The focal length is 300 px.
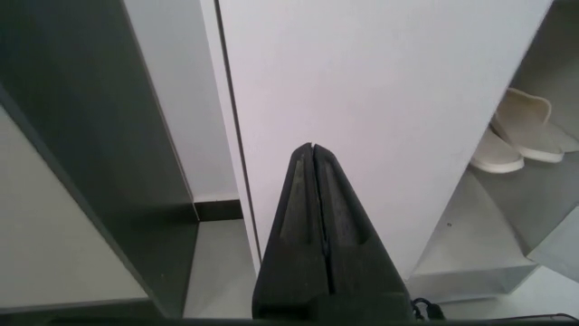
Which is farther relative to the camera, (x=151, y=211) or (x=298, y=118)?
(x=151, y=211)

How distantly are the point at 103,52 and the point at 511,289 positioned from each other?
2.422 ft

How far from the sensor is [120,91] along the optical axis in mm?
385

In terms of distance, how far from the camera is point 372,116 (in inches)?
9.83

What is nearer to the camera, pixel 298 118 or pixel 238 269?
pixel 298 118

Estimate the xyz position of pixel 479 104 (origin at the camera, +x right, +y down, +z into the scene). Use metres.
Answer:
(0.161, -0.053, 0.248)

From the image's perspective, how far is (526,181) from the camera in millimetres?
472

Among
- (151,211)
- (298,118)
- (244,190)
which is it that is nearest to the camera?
(298,118)

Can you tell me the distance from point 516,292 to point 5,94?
793mm

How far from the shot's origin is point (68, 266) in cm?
37.0

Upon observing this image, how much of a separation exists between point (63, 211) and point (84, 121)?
96 millimetres

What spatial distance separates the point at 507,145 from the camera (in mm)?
372

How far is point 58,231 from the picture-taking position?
32.4 cm

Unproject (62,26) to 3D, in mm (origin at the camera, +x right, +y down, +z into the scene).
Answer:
(-219, -136, 283)

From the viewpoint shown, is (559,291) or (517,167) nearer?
(517,167)

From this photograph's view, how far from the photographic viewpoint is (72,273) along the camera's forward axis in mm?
381

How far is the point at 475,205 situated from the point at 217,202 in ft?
1.724

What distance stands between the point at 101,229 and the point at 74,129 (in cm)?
11.5

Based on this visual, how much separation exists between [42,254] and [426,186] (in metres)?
0.451

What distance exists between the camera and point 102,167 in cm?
33.5

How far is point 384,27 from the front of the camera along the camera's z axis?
20.2cm

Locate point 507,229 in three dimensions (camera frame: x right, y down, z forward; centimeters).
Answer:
(37.9, 10.9, 50.9)

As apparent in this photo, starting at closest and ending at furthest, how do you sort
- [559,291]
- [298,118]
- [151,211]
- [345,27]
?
1. [345,27]
2. [298,118]
3. [151,211]
4. [559,291]
